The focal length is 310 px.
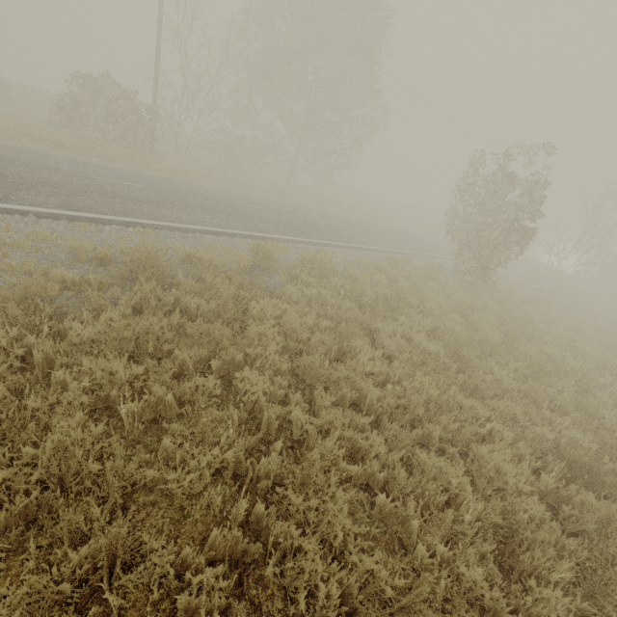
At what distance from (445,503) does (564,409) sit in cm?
441

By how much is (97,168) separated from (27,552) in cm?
1284

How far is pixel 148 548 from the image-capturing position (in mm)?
2242

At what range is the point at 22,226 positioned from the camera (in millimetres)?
6160

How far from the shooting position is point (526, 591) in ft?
10.1

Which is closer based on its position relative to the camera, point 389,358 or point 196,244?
point 389,358

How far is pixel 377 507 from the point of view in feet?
10.5

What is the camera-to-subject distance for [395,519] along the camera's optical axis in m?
3.19

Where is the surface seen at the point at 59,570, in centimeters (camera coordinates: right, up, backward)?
(-162, -170, -200)

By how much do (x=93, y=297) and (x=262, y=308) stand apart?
2682mm

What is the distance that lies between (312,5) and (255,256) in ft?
71.5

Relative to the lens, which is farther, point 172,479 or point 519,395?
point 519,395

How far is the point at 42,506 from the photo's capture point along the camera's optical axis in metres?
2.38

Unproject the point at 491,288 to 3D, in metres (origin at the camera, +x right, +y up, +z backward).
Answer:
(8.27, 0.89, -13.97)

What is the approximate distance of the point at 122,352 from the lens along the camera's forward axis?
13.0 feet

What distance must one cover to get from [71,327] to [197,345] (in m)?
1.62

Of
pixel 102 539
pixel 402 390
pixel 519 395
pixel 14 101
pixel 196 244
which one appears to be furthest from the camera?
pixel 14 101

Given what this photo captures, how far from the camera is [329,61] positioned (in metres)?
22.0

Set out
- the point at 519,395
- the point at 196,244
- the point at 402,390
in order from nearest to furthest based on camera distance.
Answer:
the point at 402,390 < the point at 519,395 < the point at 196,244

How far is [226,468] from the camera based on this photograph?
3256 mm

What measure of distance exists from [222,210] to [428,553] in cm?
1130

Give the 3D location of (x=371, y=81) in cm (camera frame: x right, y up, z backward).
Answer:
(419, 1506, -2047)

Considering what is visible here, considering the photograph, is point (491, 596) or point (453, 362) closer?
point (491, 596)
